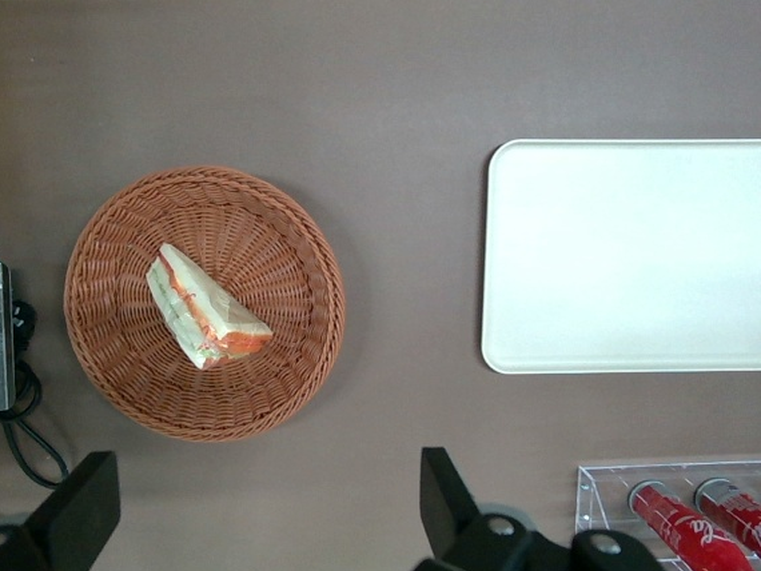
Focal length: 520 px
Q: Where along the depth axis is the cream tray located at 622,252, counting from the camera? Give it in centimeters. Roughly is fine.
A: About 59 centimeters.
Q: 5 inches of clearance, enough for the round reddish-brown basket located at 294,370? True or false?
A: False.
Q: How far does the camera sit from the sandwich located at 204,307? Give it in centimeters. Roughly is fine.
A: About 49 centimeters.
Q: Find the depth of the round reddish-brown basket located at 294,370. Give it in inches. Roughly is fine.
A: About 23 inches.
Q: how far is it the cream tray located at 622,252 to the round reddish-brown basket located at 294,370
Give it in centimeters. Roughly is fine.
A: About 40 centimeters.
